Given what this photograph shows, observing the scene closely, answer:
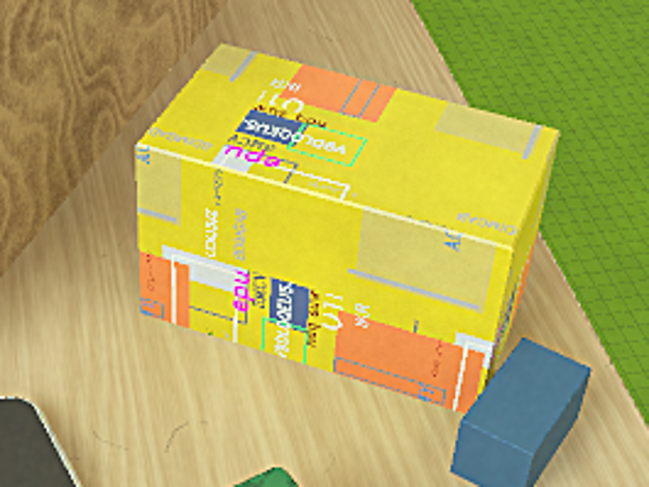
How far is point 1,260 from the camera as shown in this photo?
45.6cm

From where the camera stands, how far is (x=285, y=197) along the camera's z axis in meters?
0.39

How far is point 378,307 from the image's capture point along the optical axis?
408 millimetres

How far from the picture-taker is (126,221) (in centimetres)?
48.7

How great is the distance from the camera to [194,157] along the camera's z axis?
0.40 meters

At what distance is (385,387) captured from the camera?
429 millimetres

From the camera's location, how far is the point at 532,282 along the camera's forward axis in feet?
1.56

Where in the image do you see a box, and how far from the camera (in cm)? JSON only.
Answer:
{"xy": [341, 223], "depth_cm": 39.2}

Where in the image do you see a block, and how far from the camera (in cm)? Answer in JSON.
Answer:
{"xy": [520, 422], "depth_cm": 39.0}

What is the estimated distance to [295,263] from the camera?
0.41 m
